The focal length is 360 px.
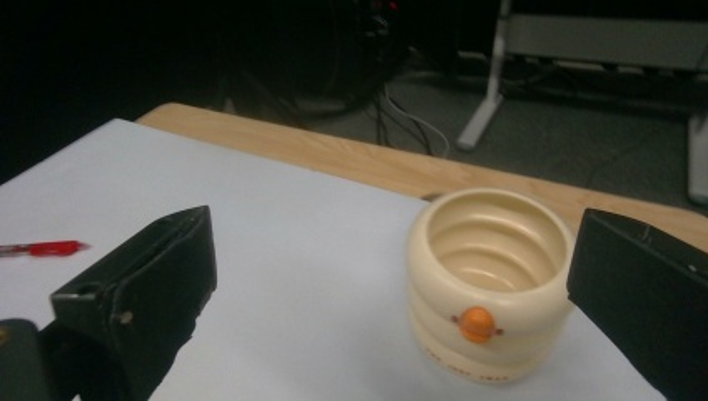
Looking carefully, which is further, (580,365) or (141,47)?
(141,47)

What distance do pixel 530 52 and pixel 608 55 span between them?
271 millimetres

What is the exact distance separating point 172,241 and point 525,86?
1.91 m

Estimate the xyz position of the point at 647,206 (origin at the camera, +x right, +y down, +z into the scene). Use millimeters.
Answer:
(299, 6, 366)

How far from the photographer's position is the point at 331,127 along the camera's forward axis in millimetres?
1678

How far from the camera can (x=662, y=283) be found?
0.07 metres

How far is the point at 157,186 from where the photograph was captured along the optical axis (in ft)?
1.48

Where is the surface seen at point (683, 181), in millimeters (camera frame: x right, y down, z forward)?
(1092, -62, 1192)

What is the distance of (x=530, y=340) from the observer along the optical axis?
195mm

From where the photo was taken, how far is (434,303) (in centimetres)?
20.7

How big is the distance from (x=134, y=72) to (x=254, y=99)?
0.60m

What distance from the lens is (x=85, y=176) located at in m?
0.48

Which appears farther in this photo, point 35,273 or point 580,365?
point 35,273

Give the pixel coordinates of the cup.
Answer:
(488,283)

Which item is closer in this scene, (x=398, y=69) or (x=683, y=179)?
(x=683, y=179)

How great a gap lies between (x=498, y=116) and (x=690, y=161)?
0.67 m

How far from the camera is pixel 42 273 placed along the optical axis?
0.37 metres

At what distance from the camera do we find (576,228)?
0.35 m
